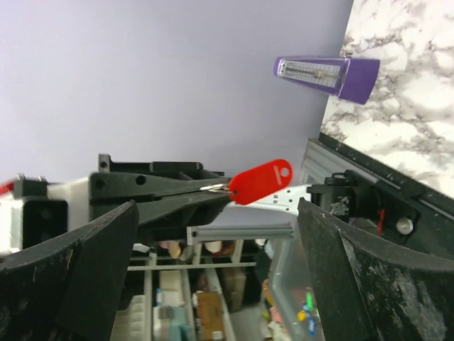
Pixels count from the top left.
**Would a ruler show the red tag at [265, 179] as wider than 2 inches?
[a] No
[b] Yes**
[a] No

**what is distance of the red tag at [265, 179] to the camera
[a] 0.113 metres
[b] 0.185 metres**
[b] 0.185 metres

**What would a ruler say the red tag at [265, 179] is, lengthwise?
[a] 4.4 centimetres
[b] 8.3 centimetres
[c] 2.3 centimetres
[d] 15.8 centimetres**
[a] 4.4 centimetres

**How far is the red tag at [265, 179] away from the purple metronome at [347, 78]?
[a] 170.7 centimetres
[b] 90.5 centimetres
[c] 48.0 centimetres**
[c] 48.0 centimetres

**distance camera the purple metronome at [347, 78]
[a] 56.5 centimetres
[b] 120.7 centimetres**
[a] 56.5 centimetres

